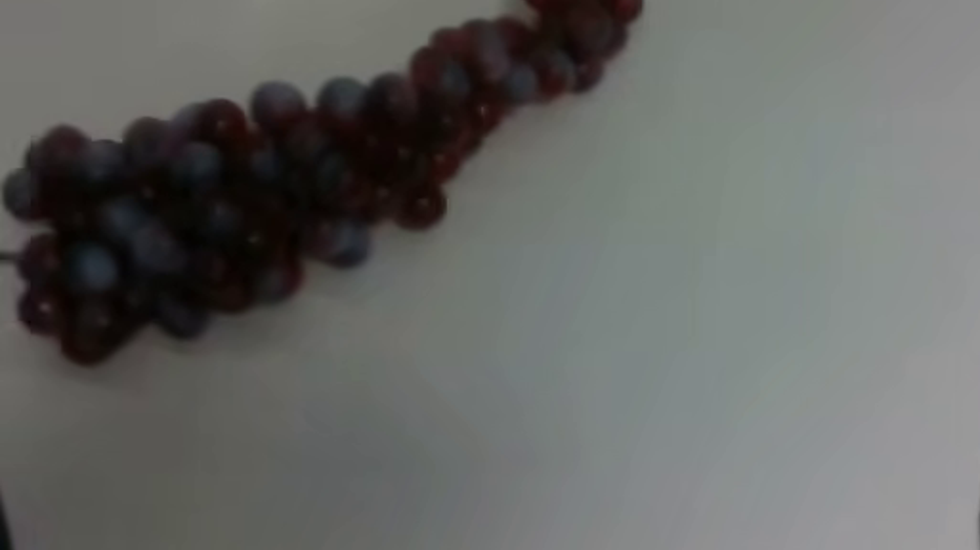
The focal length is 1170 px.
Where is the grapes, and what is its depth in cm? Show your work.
Location: (289, 180)
Endpoints: (22, 272), (627, 37)
Size in pixels = sqrt((627 - 22)^2 + (272 - 37)^2) = 649 px
Actual size: about 23.9 cm
Distance = focal length * actual size / size in pixels = 1170 * 23.9 / 649 = 43.1 cm
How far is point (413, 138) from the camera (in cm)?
40.7
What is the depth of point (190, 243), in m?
0.398
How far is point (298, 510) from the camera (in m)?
0.388
